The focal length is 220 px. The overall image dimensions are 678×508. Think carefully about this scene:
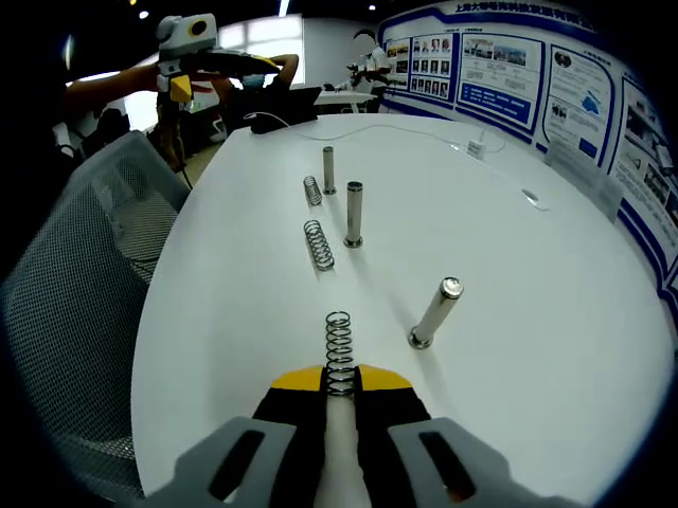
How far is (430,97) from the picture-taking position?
2409mm

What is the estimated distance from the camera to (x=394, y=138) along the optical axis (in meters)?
0.467

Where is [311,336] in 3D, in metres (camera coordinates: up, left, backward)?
(-0.048, 0.020, -0.138)

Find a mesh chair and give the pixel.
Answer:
(74, 296)

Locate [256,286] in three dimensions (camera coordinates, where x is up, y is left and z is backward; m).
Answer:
(-0.019, 0.067, -0.166)

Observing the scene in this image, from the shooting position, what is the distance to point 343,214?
23.2cm

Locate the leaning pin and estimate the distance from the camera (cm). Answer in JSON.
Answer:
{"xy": [434, 311], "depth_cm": 10.5}

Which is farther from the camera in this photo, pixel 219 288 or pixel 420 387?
pixel 219 288

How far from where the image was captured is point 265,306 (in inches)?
6.04

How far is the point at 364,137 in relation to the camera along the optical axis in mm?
459

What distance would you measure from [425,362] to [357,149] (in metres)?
0.384

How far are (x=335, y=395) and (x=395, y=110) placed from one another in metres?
4.454

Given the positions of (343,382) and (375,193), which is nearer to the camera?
(343,382)

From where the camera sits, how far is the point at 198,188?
0.993 ft

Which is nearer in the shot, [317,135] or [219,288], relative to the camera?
[219,288]

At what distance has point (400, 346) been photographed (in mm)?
132

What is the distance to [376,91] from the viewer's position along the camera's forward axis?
2051mm

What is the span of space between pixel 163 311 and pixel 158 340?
0.093ft

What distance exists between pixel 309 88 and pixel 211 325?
0.698 metres
